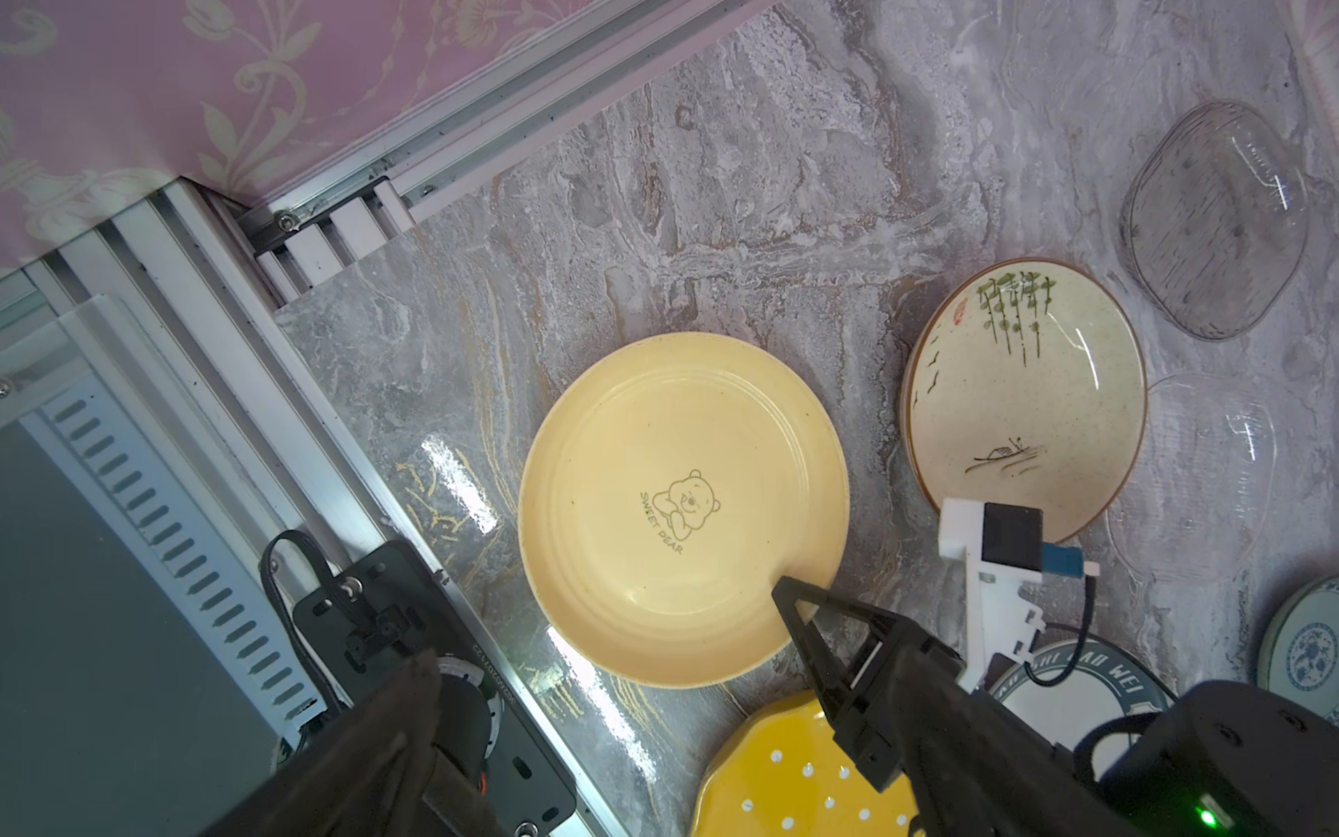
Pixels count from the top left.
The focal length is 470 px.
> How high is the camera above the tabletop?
The camera is at 297 mm.
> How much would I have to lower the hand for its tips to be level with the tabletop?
The tips are 208 mm up.
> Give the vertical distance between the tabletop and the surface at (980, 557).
It's 85 mm up.
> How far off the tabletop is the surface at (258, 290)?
It's 0 mm up.
